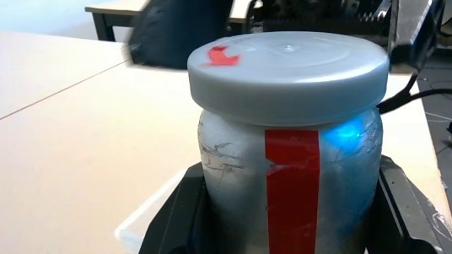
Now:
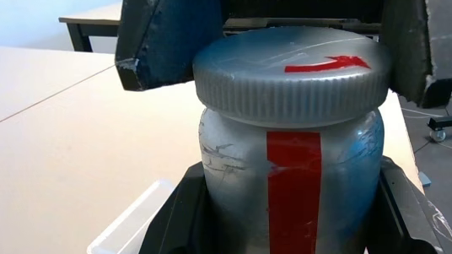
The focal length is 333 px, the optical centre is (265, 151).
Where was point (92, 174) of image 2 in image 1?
[117, 160]
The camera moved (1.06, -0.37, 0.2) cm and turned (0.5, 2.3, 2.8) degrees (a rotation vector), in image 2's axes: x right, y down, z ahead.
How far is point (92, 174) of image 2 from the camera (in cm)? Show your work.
In image 1: (117, 160)
Lens distortion: small
With the camera's turn undone = (117, 160) rotated by (-0.5, -2.3, -2.8) degrees = (101, 171)
Shift in x = 101 - 92 = 9 px, too small to triangulate
Depth ≈ 38.3 cm
